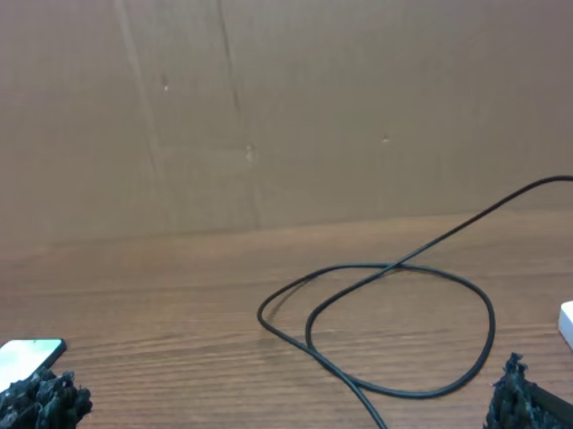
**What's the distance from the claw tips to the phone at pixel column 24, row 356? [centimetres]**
44.2

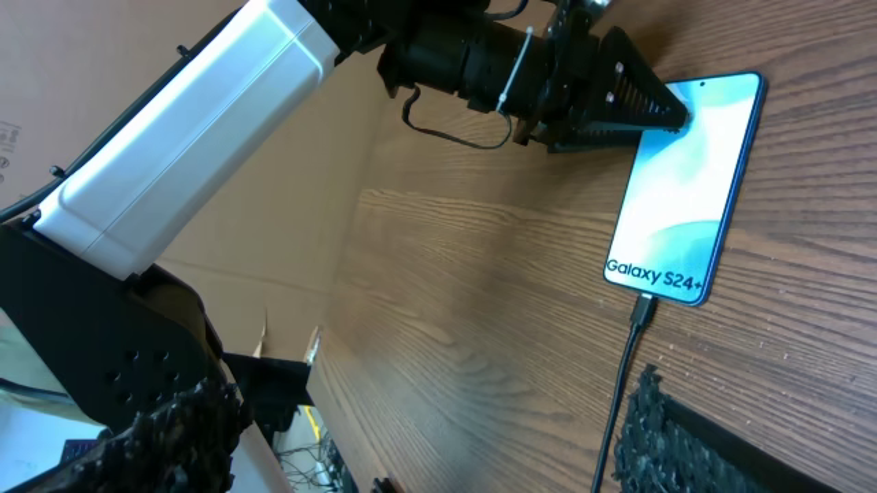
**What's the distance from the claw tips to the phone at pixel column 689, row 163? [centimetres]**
29.6

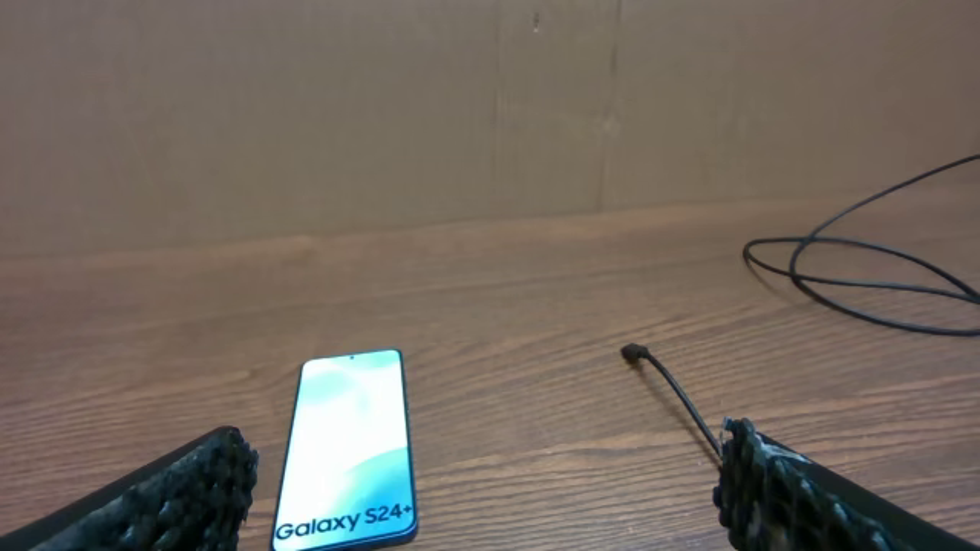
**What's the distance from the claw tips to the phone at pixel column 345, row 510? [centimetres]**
21.0

